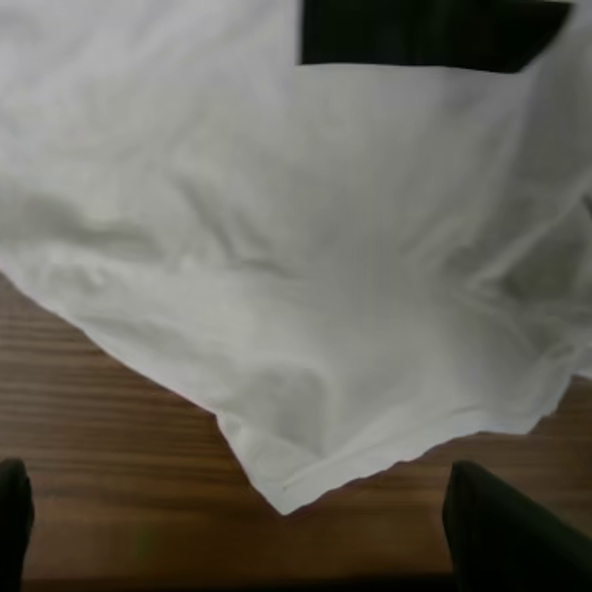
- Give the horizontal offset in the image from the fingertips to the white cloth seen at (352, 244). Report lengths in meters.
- 0.046 meters to the right.
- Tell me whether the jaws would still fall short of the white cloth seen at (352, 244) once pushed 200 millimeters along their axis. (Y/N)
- N
